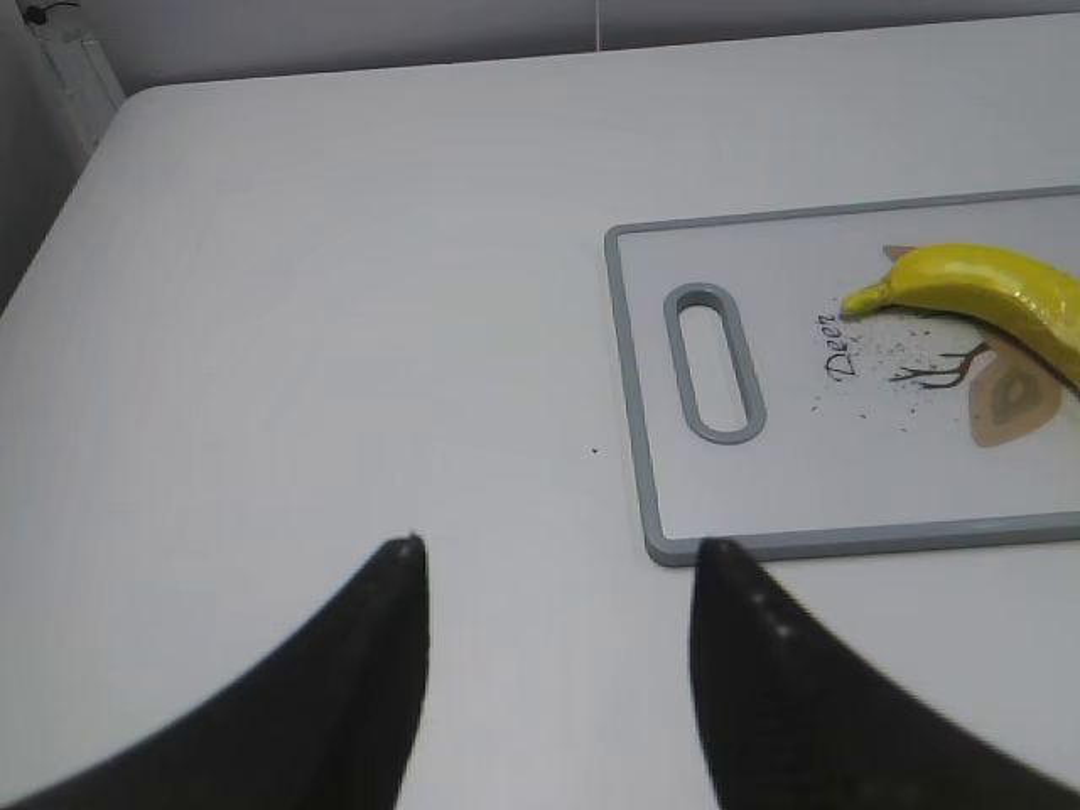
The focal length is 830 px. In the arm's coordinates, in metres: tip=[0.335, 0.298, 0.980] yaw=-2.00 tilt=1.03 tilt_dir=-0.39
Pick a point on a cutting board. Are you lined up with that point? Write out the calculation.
Cutting board: pixel (650, 422)
Where the gripper would land if it went straight down: below the image
Gap right in the image: about 0.035 m
Gap up in the image: about 0.194 m
Image right, in the arm's axes = (cos(yaw), sin(yaw)) = (cos(-2.00), sin(-2.00)) = (-0.416, -0.909)
Image up, in the arm's axes = (-sin(yaw), cos(yaw)) = (0.909, -0.416)
Move = gap right * image right + gap up * image up = 0.035 * (-0.416, -0.909) + 0.194 * (0.909, -0.416) = (0.162, -0.113) m
Goal = tip + move = (0.335, 0.298) + (0.162, -0.113) = (0.497, 0.185) m
Length of the move = sqrt(0.162^2 + (-0.113)^2) = 0.198 m
Lined up (within 0.02 m)? 0.198 >= 0.02, so no
